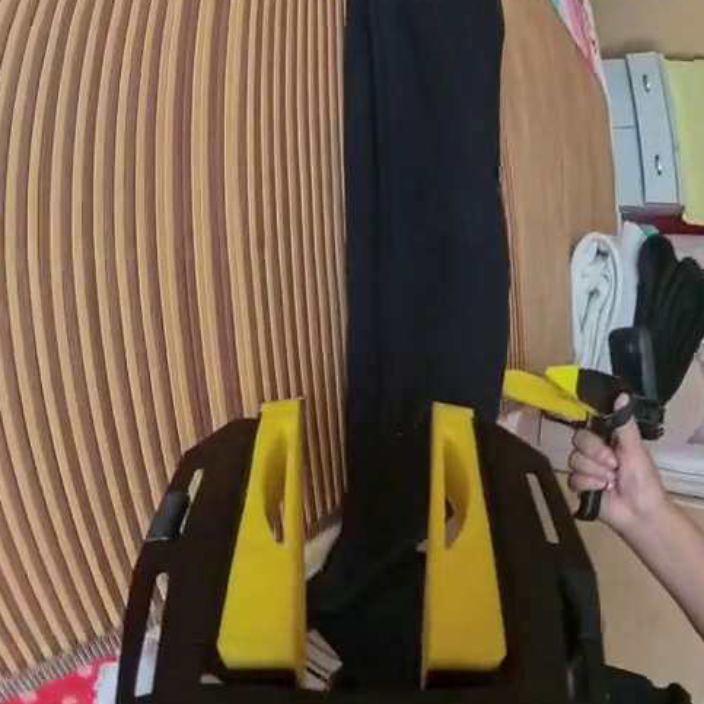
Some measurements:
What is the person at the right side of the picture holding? A black and yellow hand-held gripper
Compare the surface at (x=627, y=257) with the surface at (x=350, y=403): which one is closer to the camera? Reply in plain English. Looking at the surface at (x=627, y=257) and the surface at (x=350, y=403), the camera sits closer to the surface at (x=350, y=403).
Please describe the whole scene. A long piece of black cloth lies across a striped brown mat, with the yellow jaws of a gripper in front of it. At the right, a hand holds another black and yellow gripper near some rolled or folded white and black fabric. A pale cabinet with drawers stands in the upper right.
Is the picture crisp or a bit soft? A bit soft
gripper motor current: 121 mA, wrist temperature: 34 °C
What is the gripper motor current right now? The gripper motor current is 121 mA.
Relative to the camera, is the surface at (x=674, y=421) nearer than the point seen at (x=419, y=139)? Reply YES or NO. NO
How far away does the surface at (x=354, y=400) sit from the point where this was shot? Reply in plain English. The camera sees the surface at (x=354, y=400) at a depth of 37.8 cm.
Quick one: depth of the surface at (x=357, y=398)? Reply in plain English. The distance from the camera to the surface at (x=357, y=398) is 37.7 cm.
